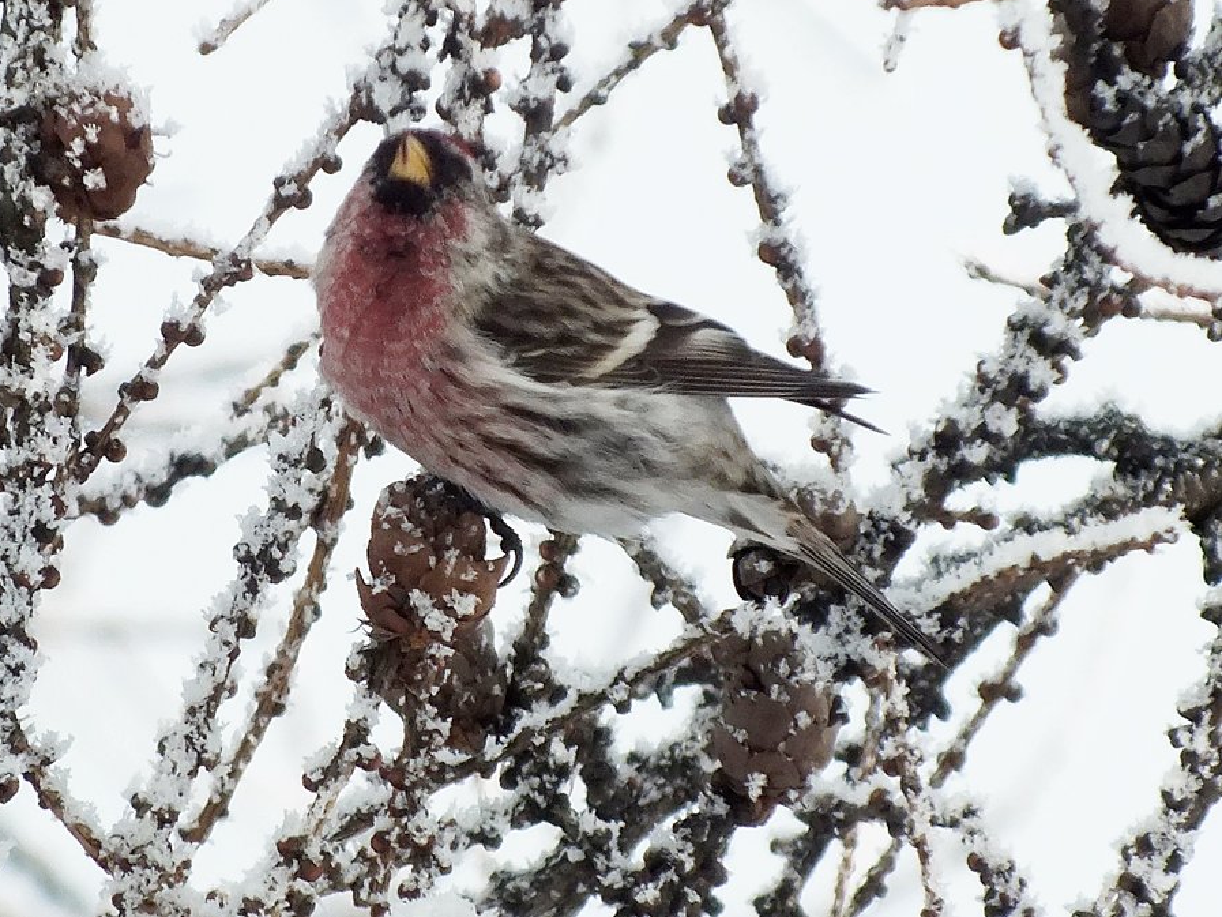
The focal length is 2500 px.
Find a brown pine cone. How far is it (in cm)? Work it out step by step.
Location: (770, 724)
Endpoints: (764, 820), (771, 631)
Span in the image = √((771 − 764)² + (820 − 631)²) = 189 px
Real span ≈ 2.6 cm
Depth = focal length × real span / span in the image = 2500 × 2.6 / 189 = 34.4 cm
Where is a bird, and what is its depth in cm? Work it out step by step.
Location: (549, 368)
Endpoints: (327, 232), (937, 654)
Span in the image = √((937 − 327)² + (654 − 232)²) = 742 px
Real span ≈ 12.9 cm
Depth = focal length × real span / span in the image = 2500 × 12.9 / 742 = 43.5 cm
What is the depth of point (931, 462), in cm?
35.1
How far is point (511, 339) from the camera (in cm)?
44.9
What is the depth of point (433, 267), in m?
0.42
